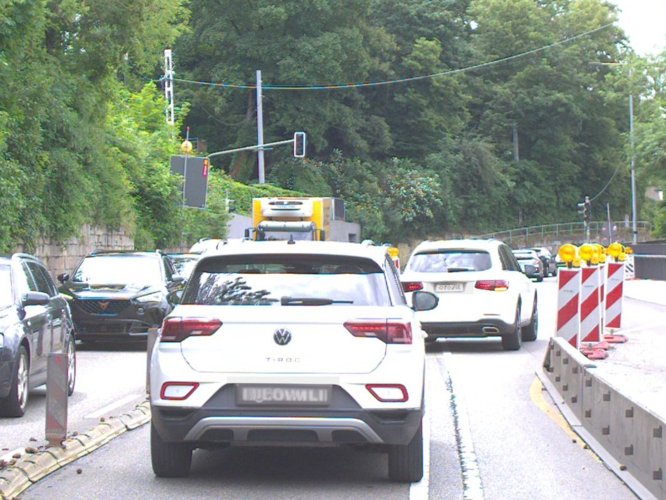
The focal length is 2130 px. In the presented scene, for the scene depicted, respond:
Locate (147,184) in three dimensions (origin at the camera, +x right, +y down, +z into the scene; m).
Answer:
(-4.92, -1.74, 56.66)

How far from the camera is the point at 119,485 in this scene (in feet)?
44.7

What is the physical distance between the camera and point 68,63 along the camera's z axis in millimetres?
47565

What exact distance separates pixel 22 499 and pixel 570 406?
8.90 metres

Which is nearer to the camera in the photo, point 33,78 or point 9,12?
point 9,12

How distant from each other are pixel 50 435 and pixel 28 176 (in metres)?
22.2

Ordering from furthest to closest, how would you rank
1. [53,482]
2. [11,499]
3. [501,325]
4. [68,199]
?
[68,199] > [501,325] > [53,482] > [11,499]

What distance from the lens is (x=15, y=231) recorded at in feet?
126

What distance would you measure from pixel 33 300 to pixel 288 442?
7.97m

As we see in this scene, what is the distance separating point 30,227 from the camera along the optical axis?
137 feet

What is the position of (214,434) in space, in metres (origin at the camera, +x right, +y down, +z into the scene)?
(-0.71, 1.10, 12.75)

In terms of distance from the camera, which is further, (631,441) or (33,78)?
(33,78)

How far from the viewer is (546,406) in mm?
20634

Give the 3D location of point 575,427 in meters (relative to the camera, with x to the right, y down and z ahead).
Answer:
(2.06, 1.50, 18.22)

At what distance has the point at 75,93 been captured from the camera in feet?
152

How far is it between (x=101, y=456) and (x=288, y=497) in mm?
2417

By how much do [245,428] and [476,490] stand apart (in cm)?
183

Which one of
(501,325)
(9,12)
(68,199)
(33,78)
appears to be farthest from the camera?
(68,199)

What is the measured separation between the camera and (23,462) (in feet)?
48.6

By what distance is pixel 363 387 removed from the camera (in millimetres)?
12706

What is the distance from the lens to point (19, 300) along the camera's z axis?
20.2 m

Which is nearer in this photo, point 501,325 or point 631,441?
point 631,441

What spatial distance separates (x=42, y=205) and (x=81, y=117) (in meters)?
3.77
